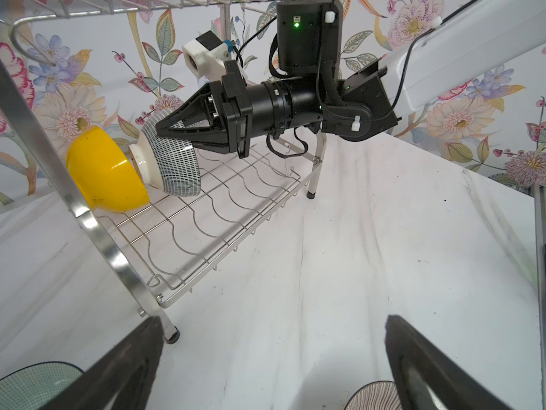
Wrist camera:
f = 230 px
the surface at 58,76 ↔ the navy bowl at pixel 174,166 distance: 0.306 metres.
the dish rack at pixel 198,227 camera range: 0.357 metres.
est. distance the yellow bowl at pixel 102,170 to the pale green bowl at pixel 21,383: 0.190 metres.
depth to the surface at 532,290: 0.360 metres.
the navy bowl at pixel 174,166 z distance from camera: 0.276 metres.
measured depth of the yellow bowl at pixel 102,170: 0.260 metres.
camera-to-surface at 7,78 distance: 0.123 metres.
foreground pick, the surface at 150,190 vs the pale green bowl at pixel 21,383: The pale green bowl at pixel 21,383.
